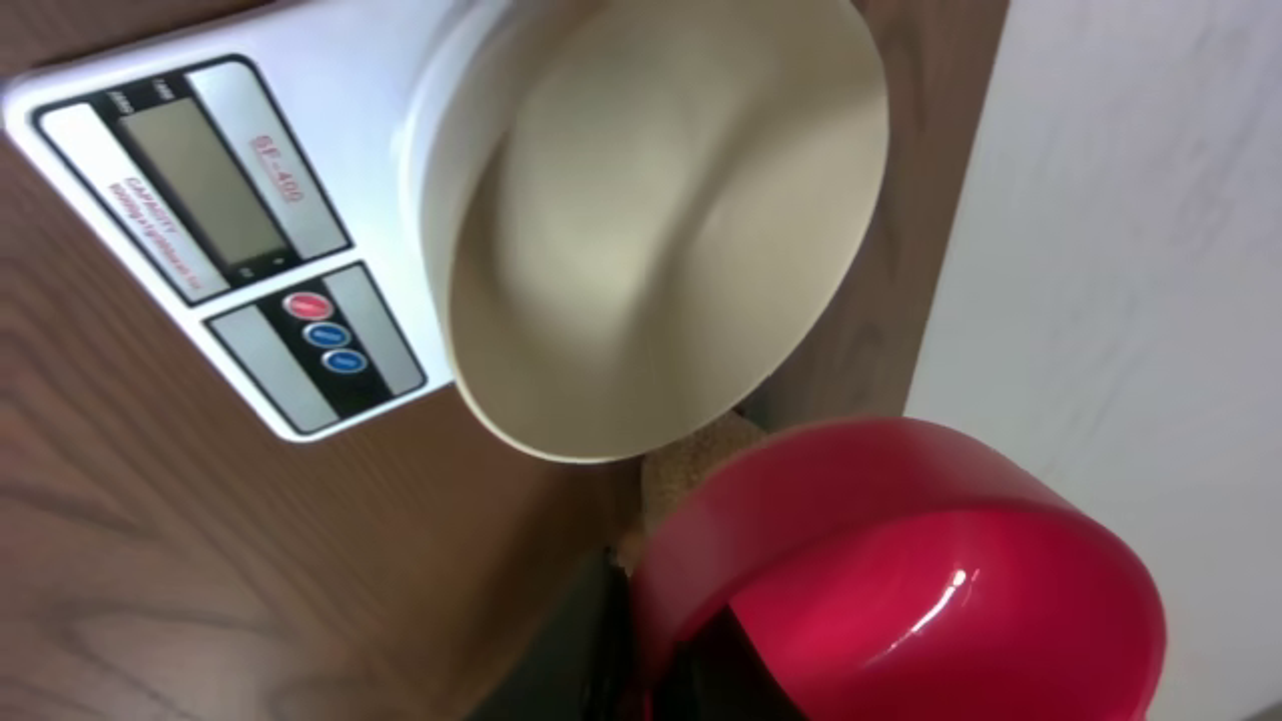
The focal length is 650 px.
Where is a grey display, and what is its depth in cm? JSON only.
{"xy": [185, 189], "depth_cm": 19.0}
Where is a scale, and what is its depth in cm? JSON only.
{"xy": [321, 91], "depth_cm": 19.1}
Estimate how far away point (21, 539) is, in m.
0.239
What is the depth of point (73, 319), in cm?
20.8
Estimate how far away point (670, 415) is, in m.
0.262
